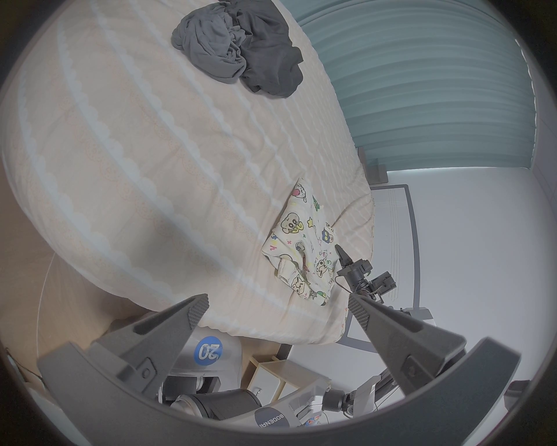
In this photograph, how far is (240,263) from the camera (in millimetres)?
232

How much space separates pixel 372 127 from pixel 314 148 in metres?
1.339

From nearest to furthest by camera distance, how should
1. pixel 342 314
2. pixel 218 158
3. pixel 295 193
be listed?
pixel 218 158
pixel 295 193
pixel 342 314

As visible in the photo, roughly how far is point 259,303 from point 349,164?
0.950 meters

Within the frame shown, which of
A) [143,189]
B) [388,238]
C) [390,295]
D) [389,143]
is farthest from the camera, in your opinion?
[389,143]

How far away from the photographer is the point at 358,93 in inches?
39.65

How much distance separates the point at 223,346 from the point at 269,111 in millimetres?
652

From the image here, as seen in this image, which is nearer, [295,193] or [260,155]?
[260,155]

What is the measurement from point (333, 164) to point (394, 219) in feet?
3.062

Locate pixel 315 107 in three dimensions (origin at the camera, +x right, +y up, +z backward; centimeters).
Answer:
(15.5, 47.0, -51.5)

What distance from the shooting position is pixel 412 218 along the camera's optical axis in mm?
1006

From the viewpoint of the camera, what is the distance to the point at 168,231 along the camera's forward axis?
0.497 ft

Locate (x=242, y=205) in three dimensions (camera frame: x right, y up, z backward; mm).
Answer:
(-57, 28, -240)

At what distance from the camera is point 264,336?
0.293 m

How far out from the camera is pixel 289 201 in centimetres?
31.0

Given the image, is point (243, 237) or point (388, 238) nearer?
point (243, 237)

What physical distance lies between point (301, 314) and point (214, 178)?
0.403 m

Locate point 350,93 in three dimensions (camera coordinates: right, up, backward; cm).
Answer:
(67.7, 120.2, -103.7)

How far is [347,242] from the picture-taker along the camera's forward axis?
70.6cm

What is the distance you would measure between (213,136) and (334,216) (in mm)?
516

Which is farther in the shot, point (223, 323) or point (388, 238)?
point (388, 238)

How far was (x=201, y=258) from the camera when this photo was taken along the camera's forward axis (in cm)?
18.3

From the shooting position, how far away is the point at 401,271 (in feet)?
2.746
